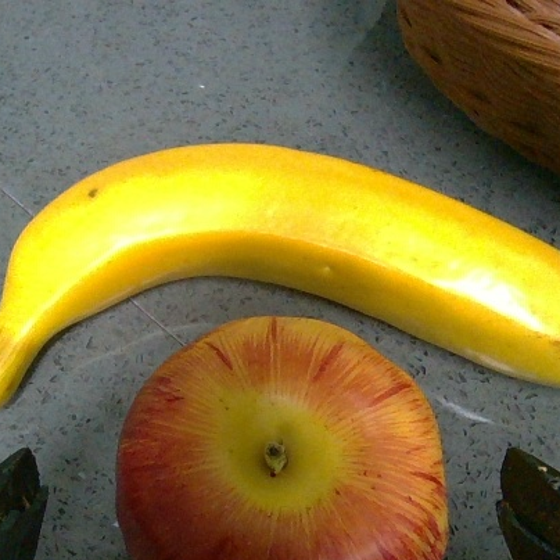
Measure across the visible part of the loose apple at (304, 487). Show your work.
Actual size ≈ 5.9 cm
Endpoints: (117, 487), (444, 487)
Size in pixels = 444 - 117 = 327 px
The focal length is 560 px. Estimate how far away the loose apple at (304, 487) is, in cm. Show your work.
Depth = focal length * actual size / size in pixels = 560 * 5.9 / 327 = 10.1 cm
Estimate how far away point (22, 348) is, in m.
0.168
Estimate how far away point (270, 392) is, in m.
0.104
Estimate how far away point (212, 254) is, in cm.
16.5
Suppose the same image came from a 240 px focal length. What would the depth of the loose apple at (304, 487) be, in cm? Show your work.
Depth = focal length * actual size / size in pixels = 240 * 5.9 / 327 = 4.3 cm
